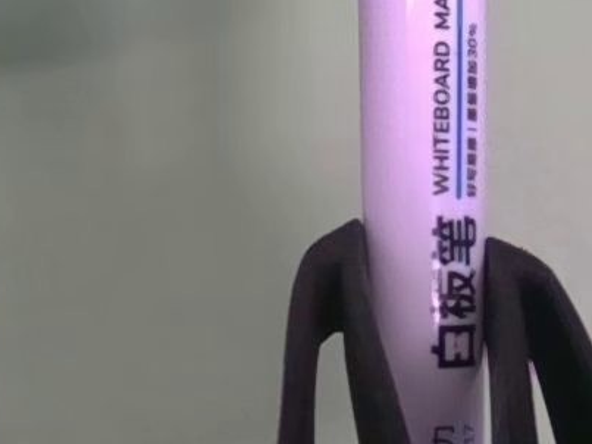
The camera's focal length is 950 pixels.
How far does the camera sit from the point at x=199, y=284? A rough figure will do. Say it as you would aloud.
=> twenty-six centimetres
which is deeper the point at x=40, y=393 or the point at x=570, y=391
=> the point at x=40, y=393
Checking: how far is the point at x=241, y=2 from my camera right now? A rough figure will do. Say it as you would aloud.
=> twenty-seven centimetres
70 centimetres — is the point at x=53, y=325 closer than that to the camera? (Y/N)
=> Y
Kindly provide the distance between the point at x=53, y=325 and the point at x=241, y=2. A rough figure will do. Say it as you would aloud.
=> ten centimetres
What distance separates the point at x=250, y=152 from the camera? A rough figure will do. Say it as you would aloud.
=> twenty-six centimetres
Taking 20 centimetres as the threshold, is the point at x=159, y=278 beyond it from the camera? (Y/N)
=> Y
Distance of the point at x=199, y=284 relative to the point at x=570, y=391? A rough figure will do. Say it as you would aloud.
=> seventeen centimetres
